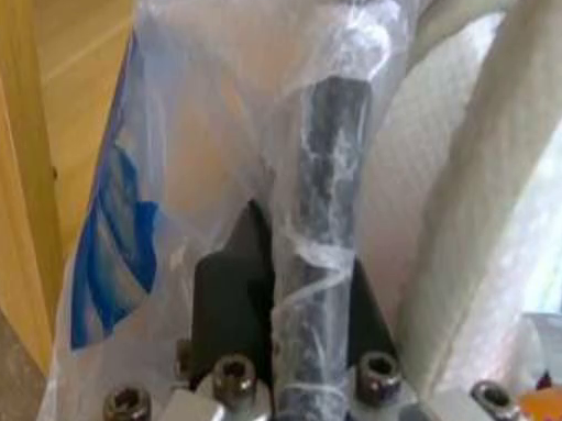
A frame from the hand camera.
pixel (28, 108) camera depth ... 201 millimeters
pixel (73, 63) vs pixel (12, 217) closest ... Pixel (12, 217)
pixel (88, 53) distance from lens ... 391 millimeters
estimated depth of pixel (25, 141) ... 208 millimeters
